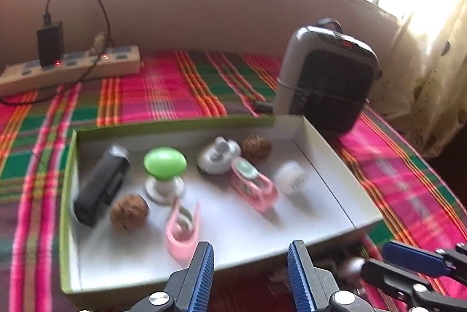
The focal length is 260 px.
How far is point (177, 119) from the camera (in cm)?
22.7
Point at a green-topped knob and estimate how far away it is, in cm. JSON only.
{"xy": [165, 165], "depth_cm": 19.0}
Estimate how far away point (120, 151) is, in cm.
19.3
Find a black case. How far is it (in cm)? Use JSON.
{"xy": [101, 186], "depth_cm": 16.6}
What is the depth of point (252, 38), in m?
0.503
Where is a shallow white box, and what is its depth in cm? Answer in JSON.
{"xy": [339, 191], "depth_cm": 25.0}
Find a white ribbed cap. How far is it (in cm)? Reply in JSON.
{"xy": [291, 178], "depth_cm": 22.7}
